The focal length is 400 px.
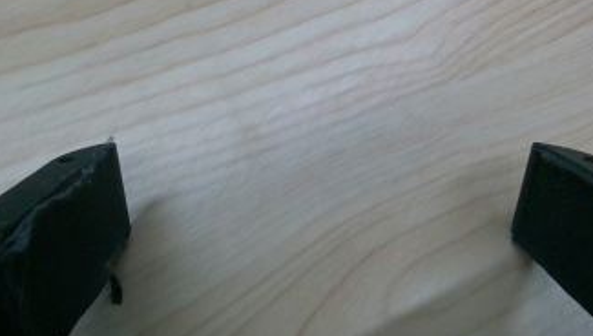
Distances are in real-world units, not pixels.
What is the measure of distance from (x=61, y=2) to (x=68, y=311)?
0.100 m

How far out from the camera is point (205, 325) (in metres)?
0.086

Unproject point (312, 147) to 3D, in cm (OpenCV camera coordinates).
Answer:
(0.4, -0.5, 10.3)

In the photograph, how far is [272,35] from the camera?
4.59 inches

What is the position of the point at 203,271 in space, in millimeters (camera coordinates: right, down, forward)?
(-21, 24, 90)

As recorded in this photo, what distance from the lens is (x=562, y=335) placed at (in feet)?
0.283

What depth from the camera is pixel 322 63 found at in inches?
4.45

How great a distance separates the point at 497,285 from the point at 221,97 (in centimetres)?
8.2

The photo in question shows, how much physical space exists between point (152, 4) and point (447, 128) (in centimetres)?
9.5

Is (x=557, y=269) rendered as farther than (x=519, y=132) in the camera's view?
No

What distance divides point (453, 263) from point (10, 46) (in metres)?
0.135

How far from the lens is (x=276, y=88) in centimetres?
11.0

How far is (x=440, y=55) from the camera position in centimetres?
11.5

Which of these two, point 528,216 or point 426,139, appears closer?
point 528,216

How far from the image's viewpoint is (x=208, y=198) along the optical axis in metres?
0.097

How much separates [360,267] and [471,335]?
0.027 m

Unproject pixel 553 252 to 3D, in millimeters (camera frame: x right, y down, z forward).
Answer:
(49, 16, 76)

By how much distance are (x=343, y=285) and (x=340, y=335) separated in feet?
0.034

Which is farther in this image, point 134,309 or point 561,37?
point 561,37

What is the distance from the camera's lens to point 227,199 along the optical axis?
0.097m

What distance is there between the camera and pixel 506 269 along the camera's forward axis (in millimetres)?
92
